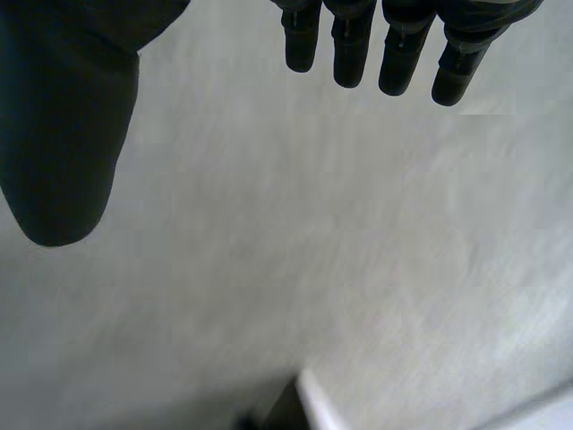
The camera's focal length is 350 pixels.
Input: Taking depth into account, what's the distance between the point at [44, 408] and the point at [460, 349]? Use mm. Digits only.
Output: 1294
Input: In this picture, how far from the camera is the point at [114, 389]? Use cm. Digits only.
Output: 90.9
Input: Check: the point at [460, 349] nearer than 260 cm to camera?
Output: yes
